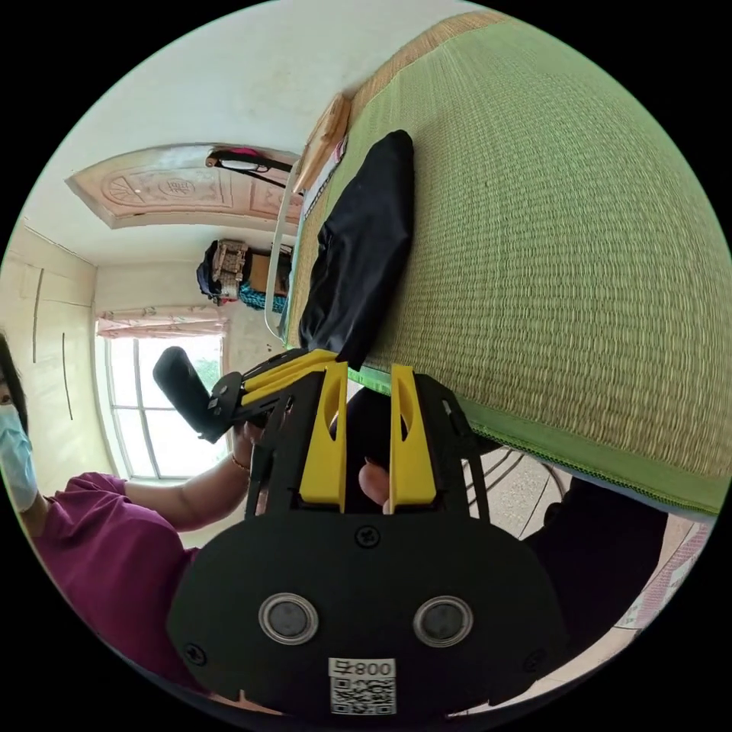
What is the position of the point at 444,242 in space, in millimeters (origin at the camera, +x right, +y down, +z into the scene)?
(82, -142, 202)

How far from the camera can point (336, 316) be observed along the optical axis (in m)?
0.386

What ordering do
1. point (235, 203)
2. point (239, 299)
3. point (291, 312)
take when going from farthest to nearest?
point (239, 299) → point (235, 203) → point (291, 312)

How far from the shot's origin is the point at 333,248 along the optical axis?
17.25 inches

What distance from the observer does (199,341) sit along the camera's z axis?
101.35 inches

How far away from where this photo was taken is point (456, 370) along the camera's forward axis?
0.183 m

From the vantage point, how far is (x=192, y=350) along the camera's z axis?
2554 mm

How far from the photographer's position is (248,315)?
279.7cm

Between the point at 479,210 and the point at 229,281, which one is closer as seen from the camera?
the point at 479,210

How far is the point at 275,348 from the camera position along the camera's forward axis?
308.1 cm

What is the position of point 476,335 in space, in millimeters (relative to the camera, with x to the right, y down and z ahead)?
(91, -31, 169)

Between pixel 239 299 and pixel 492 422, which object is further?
pixel 239 299

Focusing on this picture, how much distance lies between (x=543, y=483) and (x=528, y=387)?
2.347 feet

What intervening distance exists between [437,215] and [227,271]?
244.6 centimetres

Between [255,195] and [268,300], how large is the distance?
1231 millimetres

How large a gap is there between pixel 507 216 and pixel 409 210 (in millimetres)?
149

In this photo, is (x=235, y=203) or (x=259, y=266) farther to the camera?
(x=259, y=266)

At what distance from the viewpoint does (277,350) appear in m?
3.076

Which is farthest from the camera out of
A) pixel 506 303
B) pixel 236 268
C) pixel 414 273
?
pixel 236 268

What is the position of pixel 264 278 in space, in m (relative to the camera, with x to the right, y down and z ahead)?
(-1.238, -1.088, 2.200)

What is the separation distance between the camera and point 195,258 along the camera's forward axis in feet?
7.007

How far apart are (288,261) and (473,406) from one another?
100.68 inches

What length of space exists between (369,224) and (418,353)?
0.254 meters
